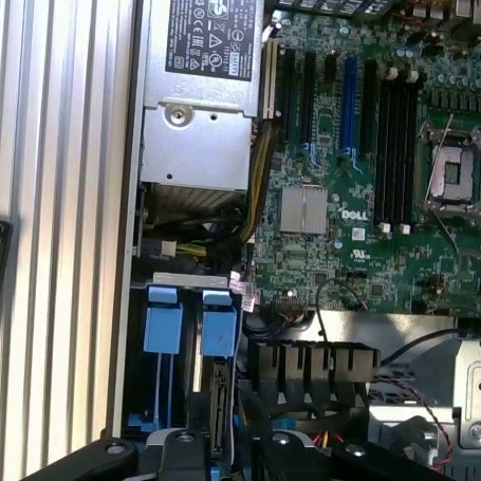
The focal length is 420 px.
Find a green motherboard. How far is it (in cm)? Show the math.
Position in the image: (432, 263)
Edges: (388, 312), (399, 20)
Span in pixels = sqrt((399 - 388)**2 + (312 - 20)**2) = 292 px
Real span ~ 28.5 cm
Depth = focal length * real span / span in pixels = 420 * 28.5 / 292 = 41.0 cm
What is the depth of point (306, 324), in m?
0.401
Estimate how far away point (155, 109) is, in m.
0.232
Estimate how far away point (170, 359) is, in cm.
27.9
